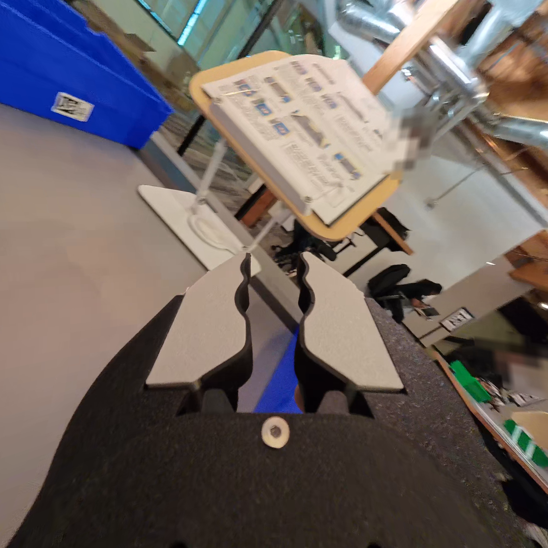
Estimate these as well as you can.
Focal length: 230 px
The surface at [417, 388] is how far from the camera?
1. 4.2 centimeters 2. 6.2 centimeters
2
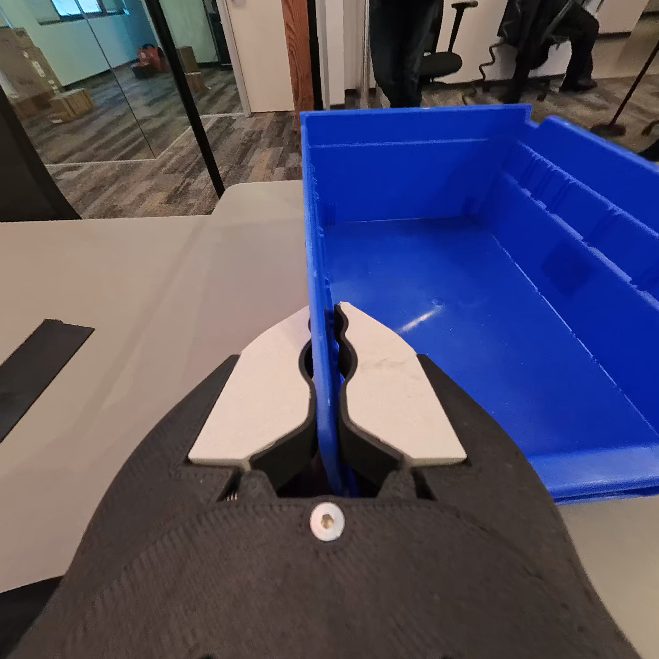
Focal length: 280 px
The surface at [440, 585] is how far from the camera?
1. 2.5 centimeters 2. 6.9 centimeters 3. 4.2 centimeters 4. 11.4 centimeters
3
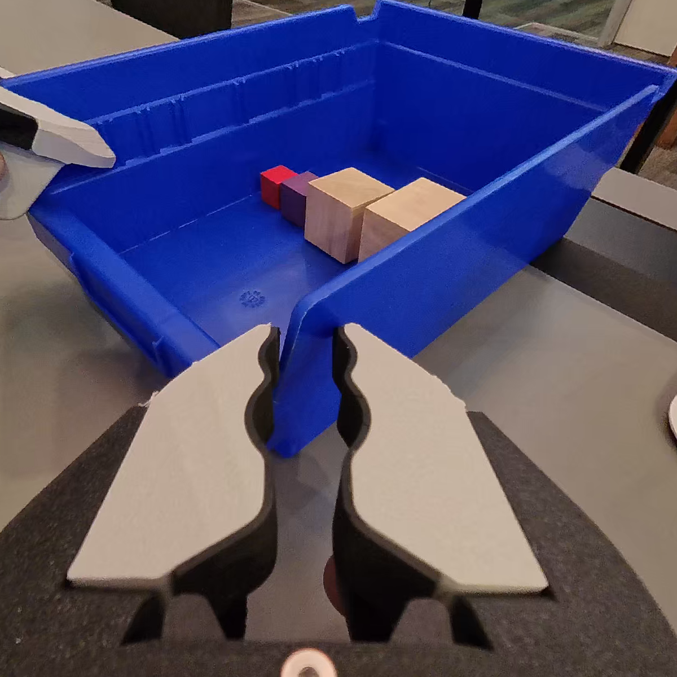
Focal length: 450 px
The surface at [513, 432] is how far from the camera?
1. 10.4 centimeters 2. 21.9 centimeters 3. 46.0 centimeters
2
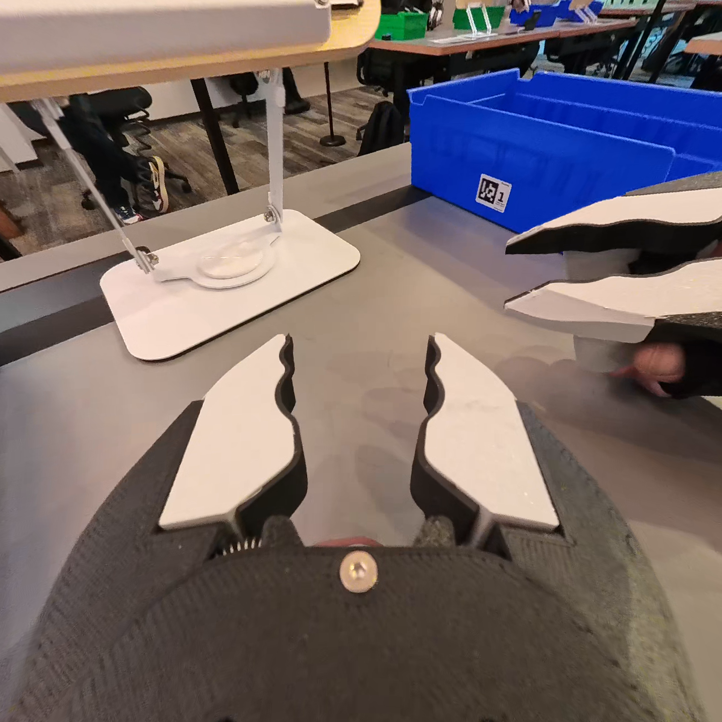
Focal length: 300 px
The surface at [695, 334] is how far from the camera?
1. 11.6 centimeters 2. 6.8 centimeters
1
